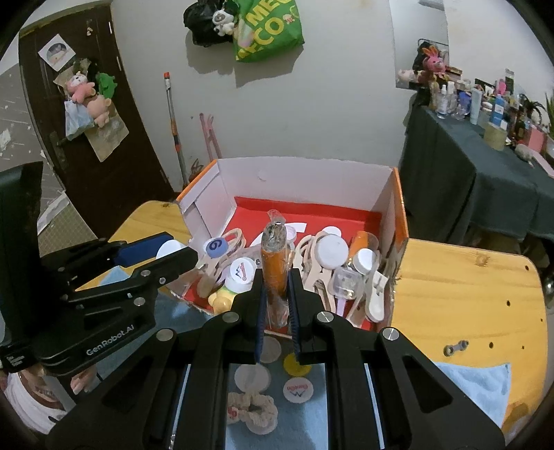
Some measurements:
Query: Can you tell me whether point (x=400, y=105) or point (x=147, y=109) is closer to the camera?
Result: point (x=400, y=105)
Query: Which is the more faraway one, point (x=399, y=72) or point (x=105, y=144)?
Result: point (x=105, y=144)
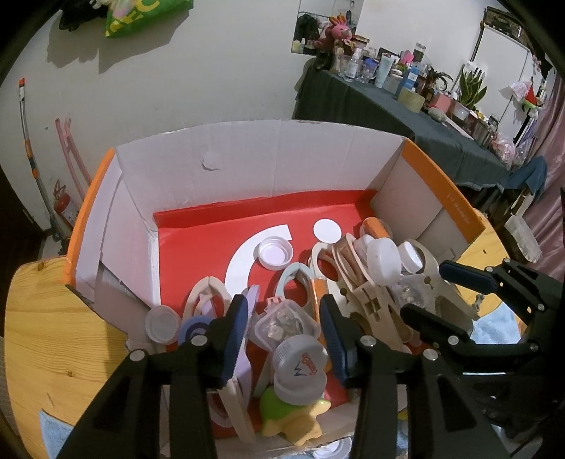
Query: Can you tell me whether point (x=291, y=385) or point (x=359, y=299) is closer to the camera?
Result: point (x=291, y=385)
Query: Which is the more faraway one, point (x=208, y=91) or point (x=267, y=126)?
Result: point (x=208, y=91)
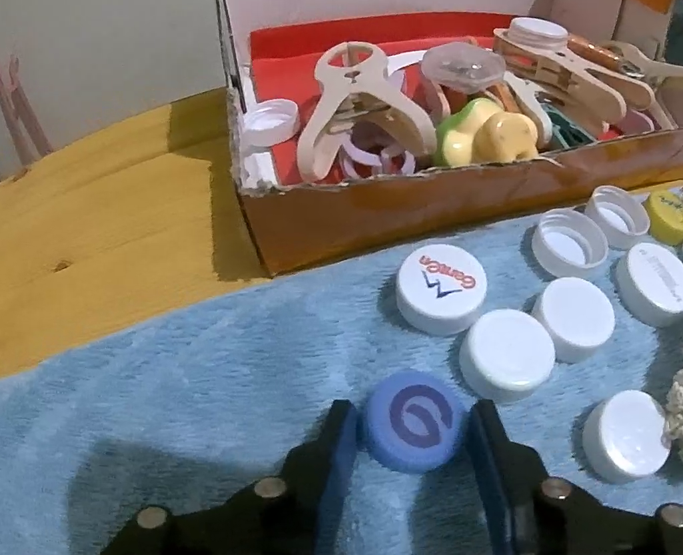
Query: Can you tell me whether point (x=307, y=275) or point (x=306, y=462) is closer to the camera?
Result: point (x=306, y=462)
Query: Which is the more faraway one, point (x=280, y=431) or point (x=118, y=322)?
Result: point (x=118, y=322)
